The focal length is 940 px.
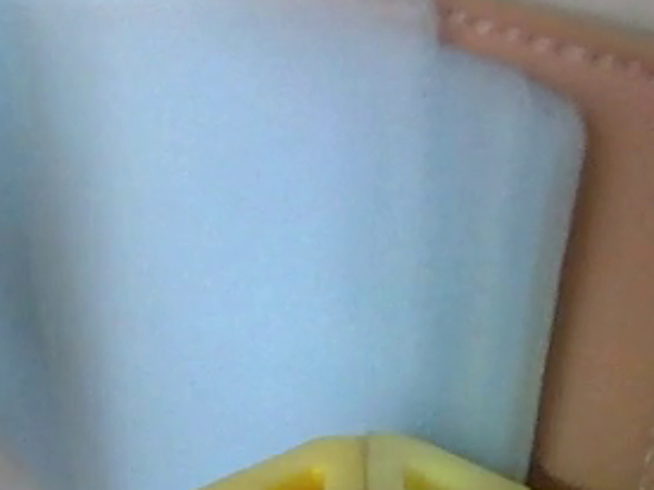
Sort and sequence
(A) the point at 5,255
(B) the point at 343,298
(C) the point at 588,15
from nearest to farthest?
(C) the point at 588,15
(B) the point at 343,298
(A) the point at 5,255

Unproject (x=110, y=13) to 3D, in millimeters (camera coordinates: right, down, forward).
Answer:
(-25, -27, 106)

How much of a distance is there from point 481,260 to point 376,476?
0.82 inches

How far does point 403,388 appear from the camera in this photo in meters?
0.10

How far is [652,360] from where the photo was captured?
0.254 feet

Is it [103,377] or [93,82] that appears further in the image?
[103,377]

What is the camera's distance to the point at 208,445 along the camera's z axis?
0.403 feet

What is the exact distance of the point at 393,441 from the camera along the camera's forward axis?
8.9cm

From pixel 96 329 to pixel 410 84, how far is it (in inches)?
2.70

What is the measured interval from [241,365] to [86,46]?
42 millimetres

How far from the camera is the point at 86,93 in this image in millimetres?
115

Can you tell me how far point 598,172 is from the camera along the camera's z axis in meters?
0.08

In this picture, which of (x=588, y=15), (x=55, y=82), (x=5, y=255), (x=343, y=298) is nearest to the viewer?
(x=588, y=15)

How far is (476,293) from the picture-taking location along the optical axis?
85mm

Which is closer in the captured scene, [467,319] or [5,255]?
[467,319]

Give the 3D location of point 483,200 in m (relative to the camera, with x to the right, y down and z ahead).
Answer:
(0.014, -0.004, 0.082)

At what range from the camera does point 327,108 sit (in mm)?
88

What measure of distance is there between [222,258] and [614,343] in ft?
0.15

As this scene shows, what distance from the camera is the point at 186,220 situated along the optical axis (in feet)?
0.35

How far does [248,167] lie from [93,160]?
0.03 m

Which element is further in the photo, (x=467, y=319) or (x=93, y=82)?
(x=93, y=82)

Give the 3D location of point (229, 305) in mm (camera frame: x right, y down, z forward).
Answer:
(-11, 7, 108)
